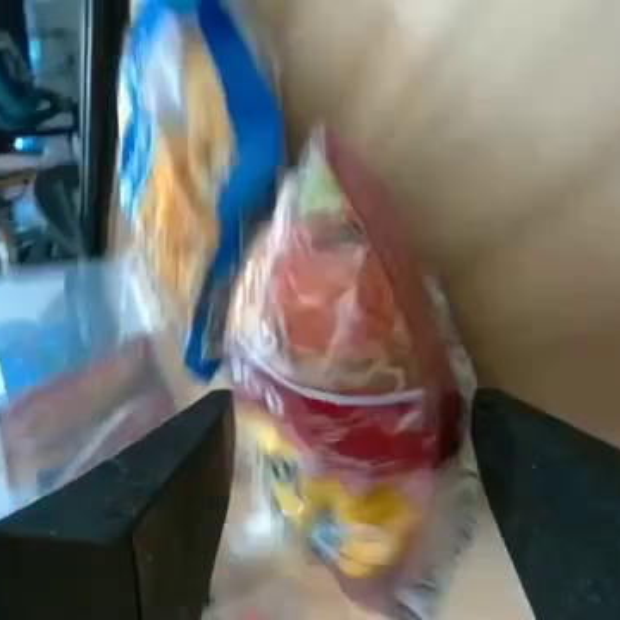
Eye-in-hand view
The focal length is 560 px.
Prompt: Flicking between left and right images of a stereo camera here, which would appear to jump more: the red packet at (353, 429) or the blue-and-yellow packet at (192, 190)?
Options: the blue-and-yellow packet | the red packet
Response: the red packet

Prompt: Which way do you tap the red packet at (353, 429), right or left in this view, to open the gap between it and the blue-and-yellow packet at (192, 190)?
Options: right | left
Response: right

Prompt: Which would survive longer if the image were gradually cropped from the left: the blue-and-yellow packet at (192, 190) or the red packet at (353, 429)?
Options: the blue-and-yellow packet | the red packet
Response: the red packet

